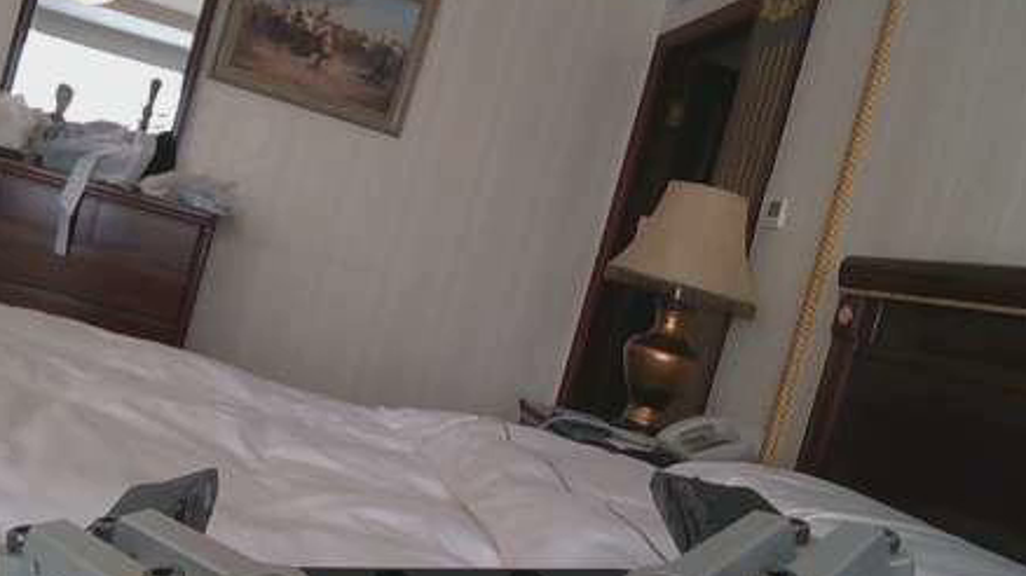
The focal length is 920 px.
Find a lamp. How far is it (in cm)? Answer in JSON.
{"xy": [687, 254], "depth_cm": 252.8}
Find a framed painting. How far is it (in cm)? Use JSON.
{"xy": [326, 36], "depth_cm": 375.8}
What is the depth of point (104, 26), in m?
3.60
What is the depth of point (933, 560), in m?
1.41
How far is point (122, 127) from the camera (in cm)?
337.8
